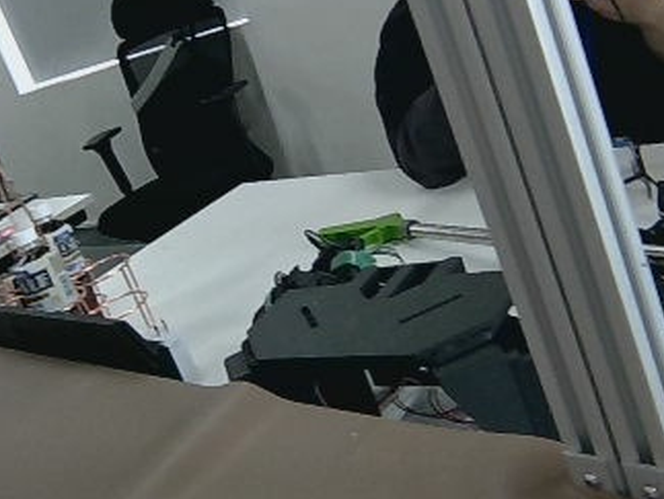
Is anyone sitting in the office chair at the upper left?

No, that chair is empty.

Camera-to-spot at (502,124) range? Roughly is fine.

45 centimeters

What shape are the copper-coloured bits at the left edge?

They're thin wires bent into an open, basket-like frame.

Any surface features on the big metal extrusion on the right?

Yes, it has straight grooves running along its length.

